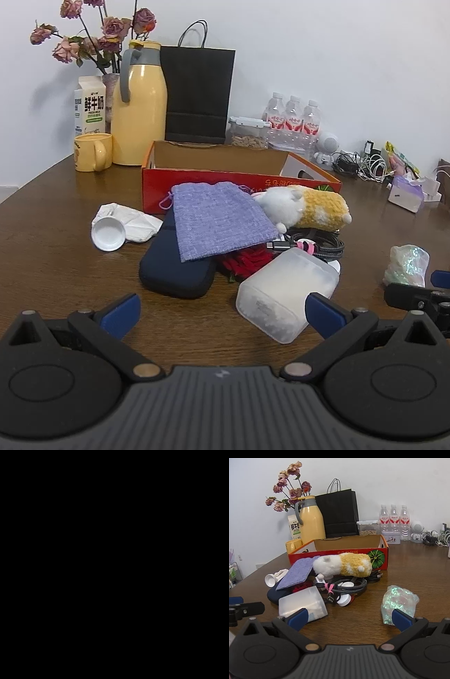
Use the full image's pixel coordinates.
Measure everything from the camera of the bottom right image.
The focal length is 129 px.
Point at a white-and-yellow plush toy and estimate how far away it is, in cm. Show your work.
Location: (343, 565)
Edge pixels: (312, 567), (371, 564)
Size in pixels = sqrt((371 - 312)**2 + (567 - 564)**2) = 59 px
Actual size ~ 13.4 cm
Distance from the camera = focal length * actual size / size in pixels = 129 * 13.4 / 59 = 29.3 cm
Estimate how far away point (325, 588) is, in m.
0.29
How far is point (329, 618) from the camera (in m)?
0.23
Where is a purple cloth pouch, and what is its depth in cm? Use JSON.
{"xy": [296, 573], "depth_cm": 31.1}
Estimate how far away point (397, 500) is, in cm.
64.1
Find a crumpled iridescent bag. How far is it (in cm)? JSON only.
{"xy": [398, 601], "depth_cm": 18.0}
